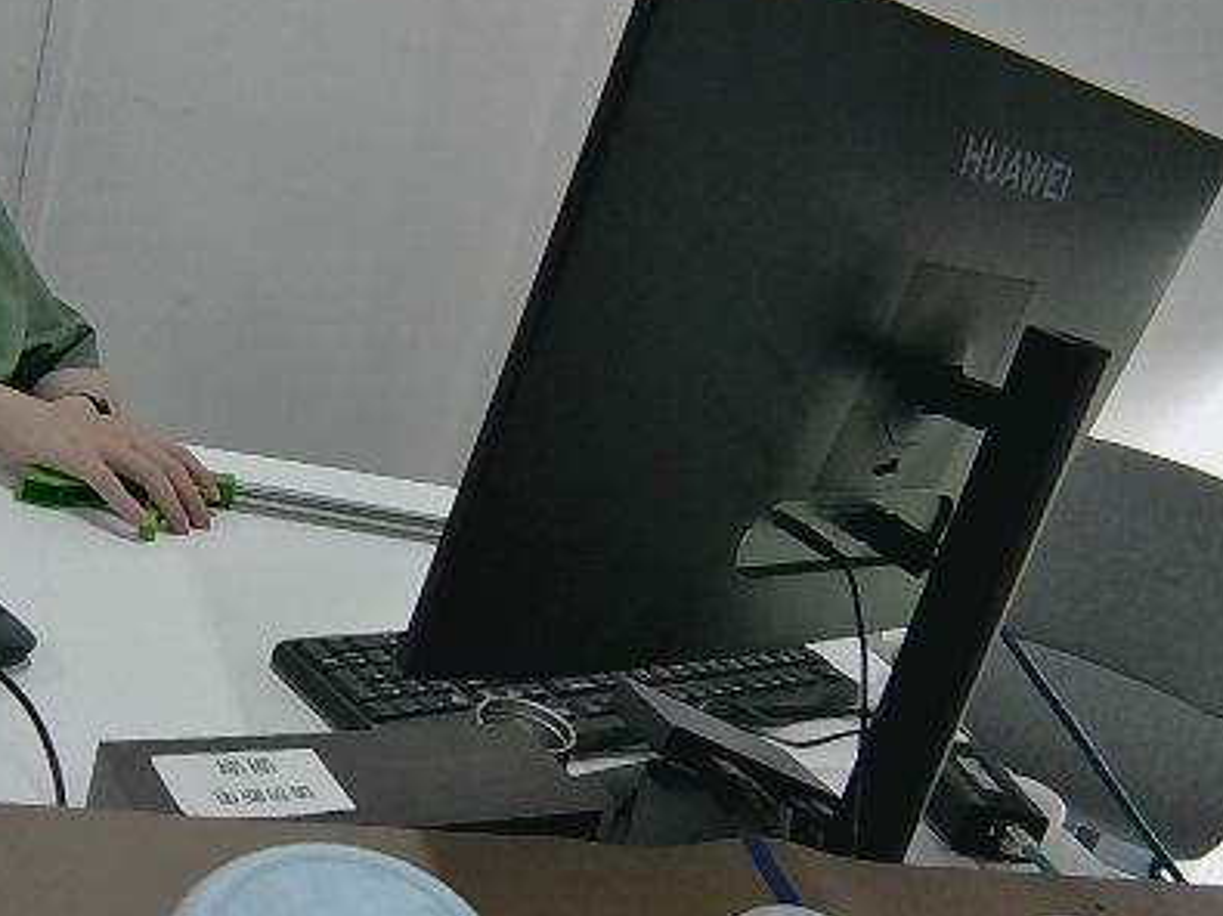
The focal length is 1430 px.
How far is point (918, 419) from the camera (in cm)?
72.7
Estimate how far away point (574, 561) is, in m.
0.625
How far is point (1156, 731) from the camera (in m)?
1.607
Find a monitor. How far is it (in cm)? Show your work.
Location: (837, 208)
Opposite edges: (694, 658), (953, 28)
Span in pixels = √((953 − 694)² + (658 − 28)²) = 681 px
Real span ≈ 31.2 cm
Depth = focal length × real span / span in pixels = 1430 × 31.2 / 681 = 65.5 cm
